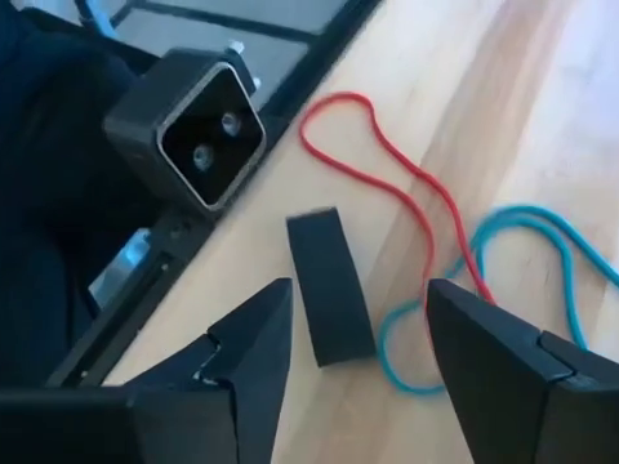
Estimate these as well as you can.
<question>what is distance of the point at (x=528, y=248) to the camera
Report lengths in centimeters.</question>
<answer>14.5 cm or so.</answer>
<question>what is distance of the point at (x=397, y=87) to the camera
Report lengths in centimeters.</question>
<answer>19.6 cm or so.</answer>
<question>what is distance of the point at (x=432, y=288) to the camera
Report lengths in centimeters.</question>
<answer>10.2 cm or so.</answer>
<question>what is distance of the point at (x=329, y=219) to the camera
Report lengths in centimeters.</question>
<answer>14.5 cm or so.</answer>
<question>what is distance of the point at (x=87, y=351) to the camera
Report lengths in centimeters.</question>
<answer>15.6 cm or so.</answer>
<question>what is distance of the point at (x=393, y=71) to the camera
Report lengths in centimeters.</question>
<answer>20.2 cm or so.</answer>
